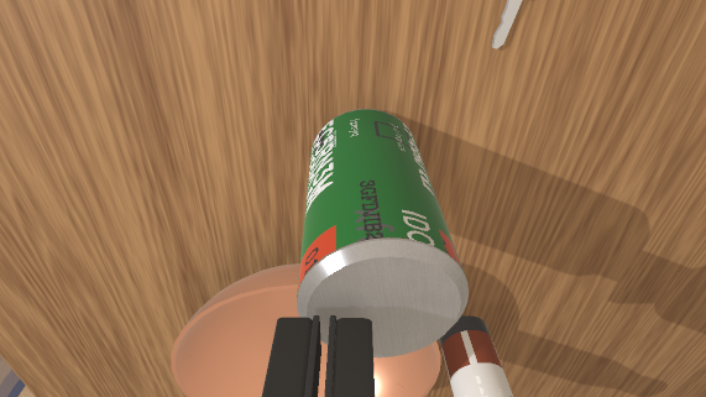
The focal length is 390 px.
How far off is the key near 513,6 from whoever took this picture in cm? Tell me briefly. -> Approximately 20cm.
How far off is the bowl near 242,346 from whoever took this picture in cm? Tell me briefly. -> Approximately 33cm.
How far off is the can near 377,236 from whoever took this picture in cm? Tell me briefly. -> Approximately 13cm.
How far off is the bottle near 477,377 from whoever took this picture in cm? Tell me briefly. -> Approximately 29cm.
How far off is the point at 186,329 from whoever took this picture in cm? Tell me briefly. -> Approximately 24cm.
